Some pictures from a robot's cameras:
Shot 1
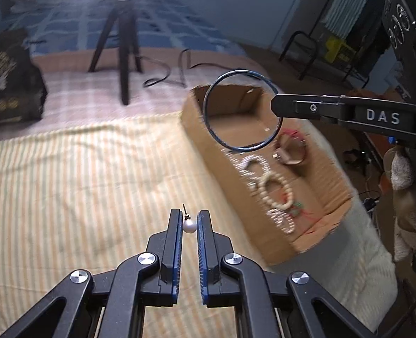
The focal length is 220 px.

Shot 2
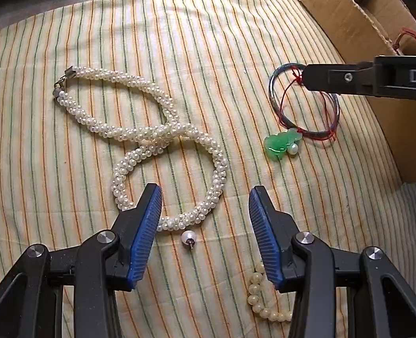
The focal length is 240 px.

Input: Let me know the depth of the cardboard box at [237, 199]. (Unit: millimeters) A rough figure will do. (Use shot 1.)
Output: 256
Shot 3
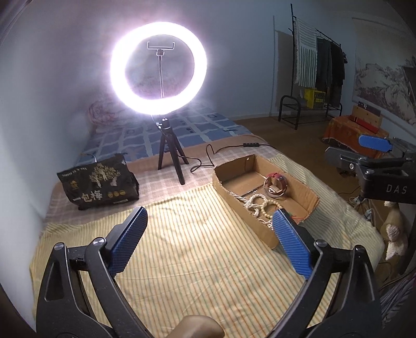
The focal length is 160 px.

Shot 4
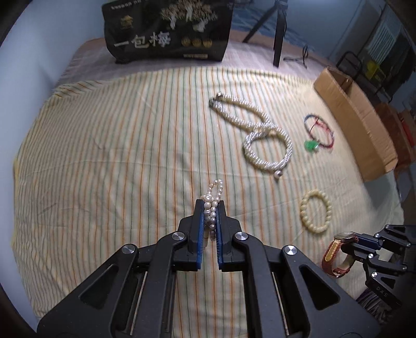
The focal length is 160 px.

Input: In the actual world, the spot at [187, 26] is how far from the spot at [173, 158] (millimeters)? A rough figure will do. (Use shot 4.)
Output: 238
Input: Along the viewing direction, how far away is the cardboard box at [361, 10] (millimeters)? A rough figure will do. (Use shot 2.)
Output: 153
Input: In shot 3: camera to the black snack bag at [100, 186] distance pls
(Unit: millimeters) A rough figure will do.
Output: 376
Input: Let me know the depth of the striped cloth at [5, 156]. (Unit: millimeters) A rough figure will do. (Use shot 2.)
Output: 125
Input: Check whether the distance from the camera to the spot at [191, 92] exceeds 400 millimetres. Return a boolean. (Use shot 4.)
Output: False
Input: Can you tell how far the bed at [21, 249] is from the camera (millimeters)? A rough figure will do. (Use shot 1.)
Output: 155
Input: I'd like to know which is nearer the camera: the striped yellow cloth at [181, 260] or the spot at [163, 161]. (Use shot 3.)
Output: striped yellow cloth at [181, 260]
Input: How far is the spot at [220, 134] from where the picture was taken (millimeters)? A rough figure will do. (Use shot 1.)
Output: 345
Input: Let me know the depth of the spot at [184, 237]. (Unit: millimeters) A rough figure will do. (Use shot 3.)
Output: 333
